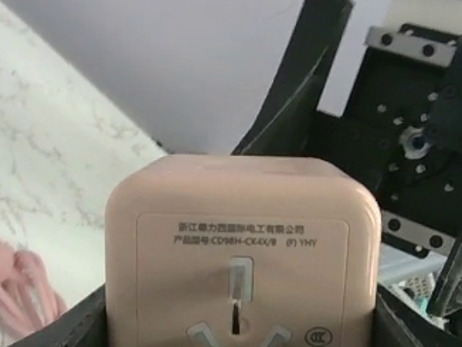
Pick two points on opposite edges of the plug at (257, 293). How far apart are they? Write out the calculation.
Actual span ≈ 5.4 cm
Opposite edges: (106, 290), (374, 297)
Span in pixels = √((374 - 106)² + (297 - 290)²) = 268 px
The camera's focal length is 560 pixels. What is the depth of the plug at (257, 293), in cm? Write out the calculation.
Distance = focal length · actual span / span in pixels = 560 · 5.4 / 268 = 11.3 cm
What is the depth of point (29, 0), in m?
0.695
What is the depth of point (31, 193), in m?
0.542
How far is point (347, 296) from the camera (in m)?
0.112
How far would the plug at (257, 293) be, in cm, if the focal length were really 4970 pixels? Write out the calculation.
Distance = focal length · actual span / span in pixels = 4970 · 5.4 / 268 = 100.1 cm
